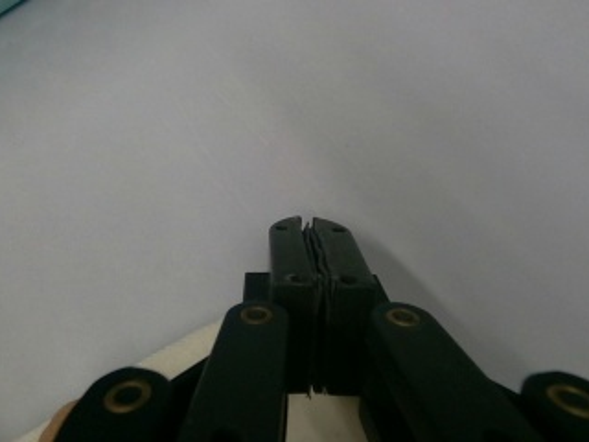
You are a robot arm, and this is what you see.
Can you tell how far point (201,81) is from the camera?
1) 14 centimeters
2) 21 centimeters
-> 1) 14 centimeters
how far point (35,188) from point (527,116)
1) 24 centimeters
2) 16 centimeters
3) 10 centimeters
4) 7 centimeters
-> 2) 16 centimeters
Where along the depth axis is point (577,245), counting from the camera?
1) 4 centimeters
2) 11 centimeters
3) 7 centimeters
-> 2) 11 centimeters
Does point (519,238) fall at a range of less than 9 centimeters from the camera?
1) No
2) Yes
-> 1) No
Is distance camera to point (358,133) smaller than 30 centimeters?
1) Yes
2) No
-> 1) Yes
